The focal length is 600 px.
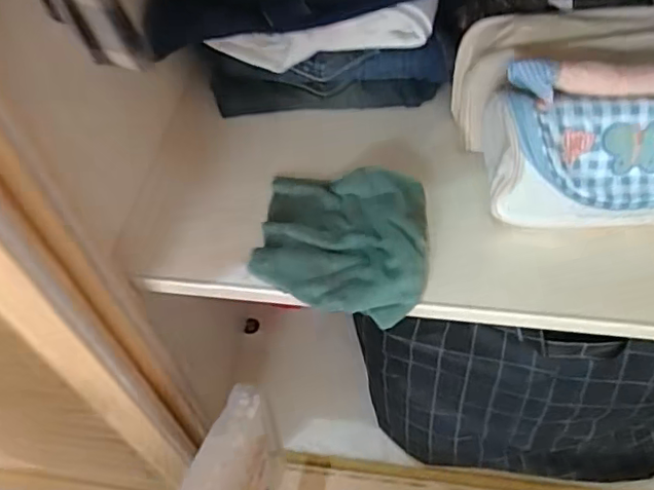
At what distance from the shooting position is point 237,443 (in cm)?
54.8

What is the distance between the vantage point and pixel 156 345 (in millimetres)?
595

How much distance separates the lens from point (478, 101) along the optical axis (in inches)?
21.45

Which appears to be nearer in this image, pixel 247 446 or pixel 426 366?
pixel 247 446

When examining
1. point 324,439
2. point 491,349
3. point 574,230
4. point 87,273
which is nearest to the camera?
point 87,273

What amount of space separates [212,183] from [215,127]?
59 mm

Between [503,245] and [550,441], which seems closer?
[503,245]

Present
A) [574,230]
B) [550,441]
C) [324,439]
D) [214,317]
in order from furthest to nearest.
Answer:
[214,317]
[324,439]
[550,441]
[574,230]

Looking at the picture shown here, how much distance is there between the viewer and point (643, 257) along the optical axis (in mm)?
493

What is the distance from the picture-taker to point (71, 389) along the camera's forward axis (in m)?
0.551

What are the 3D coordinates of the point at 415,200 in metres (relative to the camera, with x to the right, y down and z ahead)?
(0.079, -0.039, 0.535)

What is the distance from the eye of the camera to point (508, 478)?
807 mm

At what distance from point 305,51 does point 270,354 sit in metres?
0.553

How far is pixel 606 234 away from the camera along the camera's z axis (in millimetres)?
513

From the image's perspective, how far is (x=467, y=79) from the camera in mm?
541

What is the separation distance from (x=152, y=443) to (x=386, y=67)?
446 millimetres

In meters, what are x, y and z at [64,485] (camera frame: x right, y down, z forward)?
(-0.373, 0.342, 0.871)

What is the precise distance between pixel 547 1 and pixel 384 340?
0.373 meters

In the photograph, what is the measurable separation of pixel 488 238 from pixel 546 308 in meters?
0.082

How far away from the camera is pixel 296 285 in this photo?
505 millimetres

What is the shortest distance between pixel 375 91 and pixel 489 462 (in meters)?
0.471

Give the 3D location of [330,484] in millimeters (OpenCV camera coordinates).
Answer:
(5, 327, 824)
